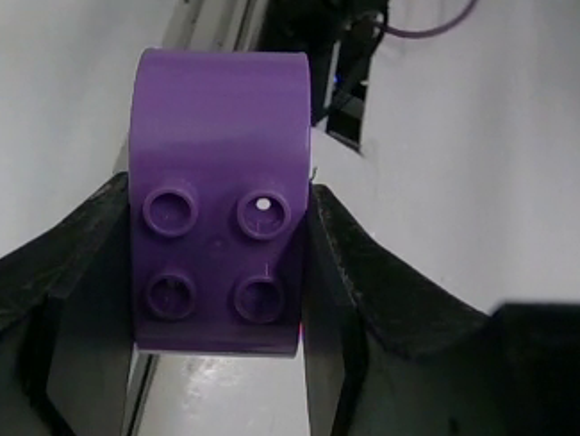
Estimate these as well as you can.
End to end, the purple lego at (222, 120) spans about 5.6cm.
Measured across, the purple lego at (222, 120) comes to 3.1cm.
